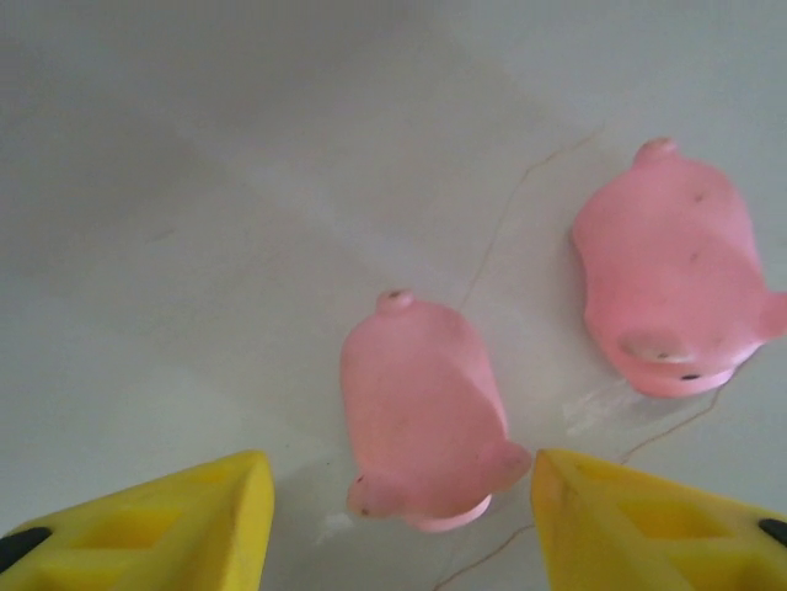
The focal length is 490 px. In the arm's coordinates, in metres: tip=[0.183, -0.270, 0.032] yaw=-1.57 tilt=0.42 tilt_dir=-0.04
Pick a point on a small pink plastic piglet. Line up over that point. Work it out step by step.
Small pink plastic piglet: pixel (424, 413)
Spot straight below the gripper: (402, 475)
Offset right in the picture ~ 0.004 m
Offset up in the picture ~ 0.013 m
Picture right, in the arm's axes = (cos(yaw), sin(yaw)) = (cos(-1.57), sin(-1.57)) = (0.001, -1.000)
Picture up, in the arm's axes = (-sin(yaw), cos(yaw)) = (1.000, 0.001)
Move = offset right * picture right + offset up * picture up = 0.004 * (0.001, -1.000) + 0.013 * (1.000, 0.001) = (0.013, -0.004) m
Goal = tip + move = (0.183, -0.270) + (0.013, -0.004) = (0.196, -0.274) m
Length of the move = sqrt(0.013**2 + (-0.004)**2) = 0.014 m
Lined up before moving (within 0.02 m)? 0.014 < 0.02, so yes
